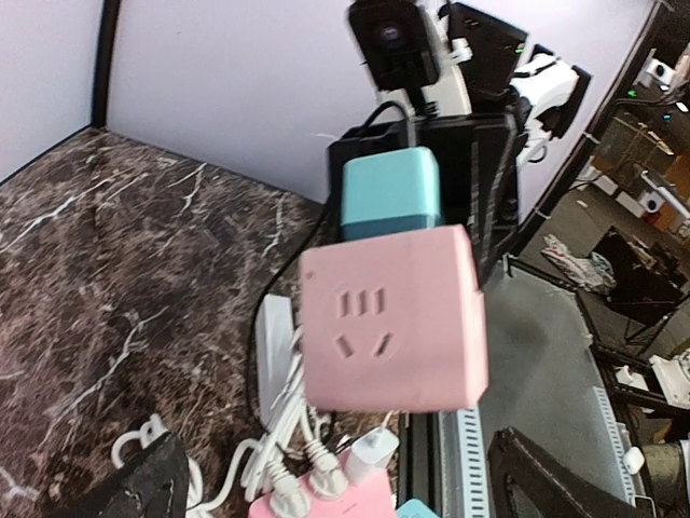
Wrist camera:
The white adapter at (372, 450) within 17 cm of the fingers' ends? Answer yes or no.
No.
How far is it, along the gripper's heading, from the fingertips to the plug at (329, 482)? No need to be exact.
~0.11 m.
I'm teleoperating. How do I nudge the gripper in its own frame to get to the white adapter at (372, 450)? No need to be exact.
Right by 0.03 m / down by 0.18 m / forward by 0.14 m.
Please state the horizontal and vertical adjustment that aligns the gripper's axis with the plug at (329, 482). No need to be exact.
Left by 0.01 m / down by 0.20 m.
